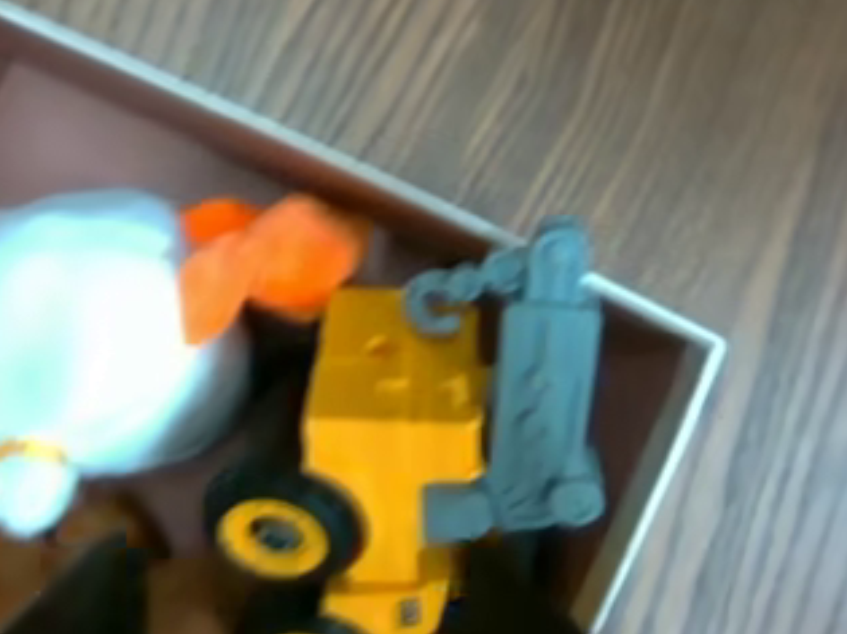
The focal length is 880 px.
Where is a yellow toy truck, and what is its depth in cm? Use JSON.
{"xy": [342, 527], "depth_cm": 16.9}
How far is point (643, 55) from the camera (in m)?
0.265
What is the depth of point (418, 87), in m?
0.265
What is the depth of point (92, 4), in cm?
26.5
